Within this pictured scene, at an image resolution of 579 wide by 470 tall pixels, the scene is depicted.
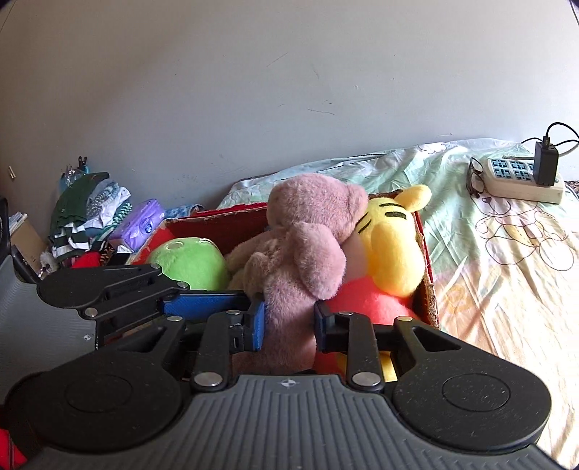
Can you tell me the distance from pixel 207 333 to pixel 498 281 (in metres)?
0.323

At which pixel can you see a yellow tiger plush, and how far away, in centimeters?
[391,235], 14.9 centimeters

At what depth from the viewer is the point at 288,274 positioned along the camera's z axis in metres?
0.137

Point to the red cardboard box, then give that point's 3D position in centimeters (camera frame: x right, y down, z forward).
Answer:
(217,217), at (-8.0, -1.9, 29.3)

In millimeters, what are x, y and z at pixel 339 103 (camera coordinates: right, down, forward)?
(110, -288, 537)

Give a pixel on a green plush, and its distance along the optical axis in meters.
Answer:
(188, 260), 0.182 meters

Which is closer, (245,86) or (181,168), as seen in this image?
(245,86)

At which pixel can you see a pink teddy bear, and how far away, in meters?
(304, 253), 0.134 meters

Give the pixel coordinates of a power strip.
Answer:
(521, 181)

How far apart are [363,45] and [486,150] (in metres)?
0.353

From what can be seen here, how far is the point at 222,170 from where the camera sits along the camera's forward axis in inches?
27.65

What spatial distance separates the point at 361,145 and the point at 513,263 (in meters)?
0.427

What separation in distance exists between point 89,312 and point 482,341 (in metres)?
0.320

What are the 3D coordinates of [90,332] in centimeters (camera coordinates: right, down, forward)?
(-9.2, 4.5, 9.4)

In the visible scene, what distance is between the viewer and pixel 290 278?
0.136 m

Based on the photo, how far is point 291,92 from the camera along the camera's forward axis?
1.770ft

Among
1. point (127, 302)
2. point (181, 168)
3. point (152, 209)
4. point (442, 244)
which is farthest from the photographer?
point (181, 168)

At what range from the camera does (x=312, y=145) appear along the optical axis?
0.611 m

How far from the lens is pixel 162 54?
0.508m

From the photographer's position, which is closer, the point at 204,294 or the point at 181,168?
the point at 204,294

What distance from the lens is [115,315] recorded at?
0.375 ft

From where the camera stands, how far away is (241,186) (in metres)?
0.643
